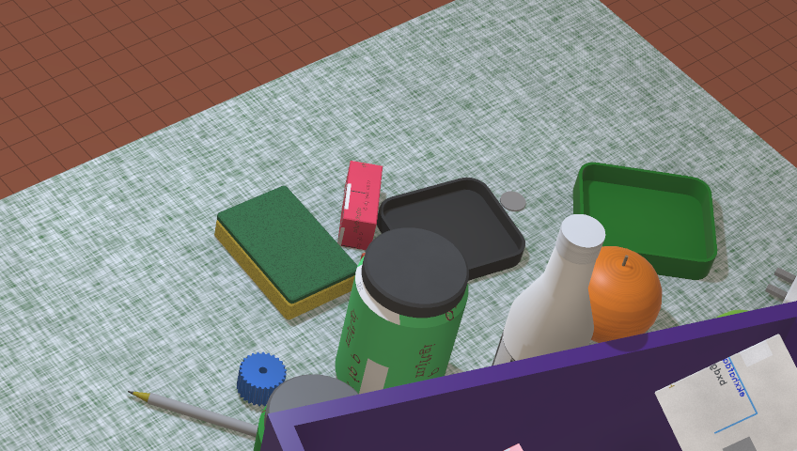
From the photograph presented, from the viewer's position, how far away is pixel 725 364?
1251mm

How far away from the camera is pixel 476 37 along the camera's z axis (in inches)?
69.69

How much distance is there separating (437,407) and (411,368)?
14.4cm

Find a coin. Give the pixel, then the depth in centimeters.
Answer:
[512,201], 163.2 centimeters

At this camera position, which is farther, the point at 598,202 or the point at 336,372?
the point at 598,202

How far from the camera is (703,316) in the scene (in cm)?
158.3

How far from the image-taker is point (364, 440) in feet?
4.164

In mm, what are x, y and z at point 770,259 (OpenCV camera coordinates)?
(311, 29, 1640)

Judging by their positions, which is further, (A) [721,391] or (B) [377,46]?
(B) [377,46]

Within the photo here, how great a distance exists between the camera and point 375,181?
1576 millimetres

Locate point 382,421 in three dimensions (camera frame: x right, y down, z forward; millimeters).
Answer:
(-10, 126, 1261)

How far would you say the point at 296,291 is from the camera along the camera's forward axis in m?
1.493

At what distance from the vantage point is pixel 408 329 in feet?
4.537

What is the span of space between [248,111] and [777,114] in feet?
5.470

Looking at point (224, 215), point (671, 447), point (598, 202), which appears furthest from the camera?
point (598, 202)

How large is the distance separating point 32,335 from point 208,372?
13.3 centimetres

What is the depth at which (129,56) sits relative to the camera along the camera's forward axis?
9.789 feet

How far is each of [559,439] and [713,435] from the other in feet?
0.506
